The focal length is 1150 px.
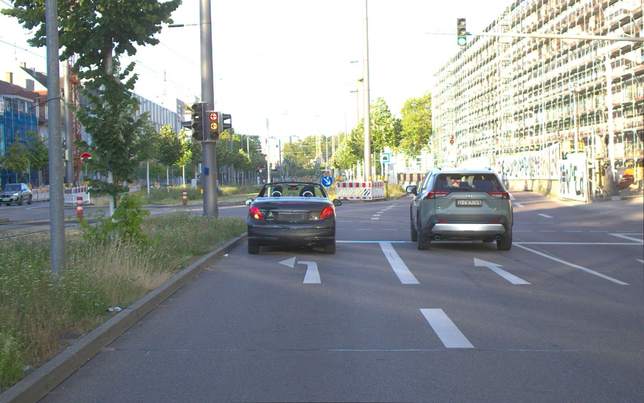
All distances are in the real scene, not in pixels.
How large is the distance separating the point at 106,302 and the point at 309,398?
14.8 ft

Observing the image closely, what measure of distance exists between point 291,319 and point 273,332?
1.12 m

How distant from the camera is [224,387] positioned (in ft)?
27.5

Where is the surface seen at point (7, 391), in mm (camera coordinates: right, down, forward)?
(-2047, 1261, 7540)

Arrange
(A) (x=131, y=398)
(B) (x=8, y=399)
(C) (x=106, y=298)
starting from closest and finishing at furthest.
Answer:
(B) (x=8, y=399) → (A) (x=131, y=398) → (C) (x=106, y=298)

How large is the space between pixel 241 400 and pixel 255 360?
5.51 feet

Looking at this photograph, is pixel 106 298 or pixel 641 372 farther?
pixel 106 298

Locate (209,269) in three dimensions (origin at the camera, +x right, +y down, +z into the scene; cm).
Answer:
(-169, 109, 1750)

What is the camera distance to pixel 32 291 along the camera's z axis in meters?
12.2

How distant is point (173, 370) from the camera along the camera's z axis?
29.8ft

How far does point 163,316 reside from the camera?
12.4 metres

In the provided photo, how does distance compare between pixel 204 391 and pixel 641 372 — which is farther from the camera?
pixel 641 372

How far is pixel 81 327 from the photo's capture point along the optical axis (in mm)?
10427

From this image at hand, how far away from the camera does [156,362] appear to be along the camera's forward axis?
943cm

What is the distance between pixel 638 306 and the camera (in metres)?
13.6

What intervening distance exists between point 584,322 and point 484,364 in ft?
10.2

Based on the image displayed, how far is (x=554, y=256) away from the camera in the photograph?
2187cm

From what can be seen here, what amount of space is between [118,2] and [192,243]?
211 inches

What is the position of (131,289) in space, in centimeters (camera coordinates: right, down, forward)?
(-215, 104, 1311)

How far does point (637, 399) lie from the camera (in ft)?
26.3

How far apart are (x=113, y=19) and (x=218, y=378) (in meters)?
10.2

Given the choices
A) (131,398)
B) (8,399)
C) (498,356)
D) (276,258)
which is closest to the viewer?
(8,399)

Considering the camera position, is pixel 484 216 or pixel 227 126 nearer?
pixel 484 216
